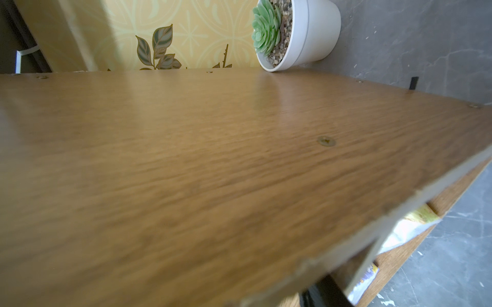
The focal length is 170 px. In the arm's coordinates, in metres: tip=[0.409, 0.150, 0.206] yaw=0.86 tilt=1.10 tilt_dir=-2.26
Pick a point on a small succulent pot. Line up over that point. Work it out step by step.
Small succulent pot: at (296, 27)
Where the gripper would land: (431, 164)
Error right in the image: about -0.127 m
Error up in the image: about 0.117 m
Image right, in the arm's axes = (cos(yaw), sin(yaw)) = (cos(0.86), sin(0.86)) = (0.652, 0.758)
Image up, in the arm's axes = (-sin(yaw), cos(yaw)) = (-0.758, 0.652)
Move = error right * image right + error up * image up = -0.127 * (0.652, 0.758) + 0.117 * (-0.758, 0.652) = (-0.171, -0.020) m
Target = tip + move = (0.409, 0.150) + (-0.171, -0.020) = (0.238, 0.130) m
Length of the move = sqrt((-0.171)^2 + (-0.020)^2) = 0.172 m
Already lined up (within 0.02 m)? 0.172 >= 0.02, so no
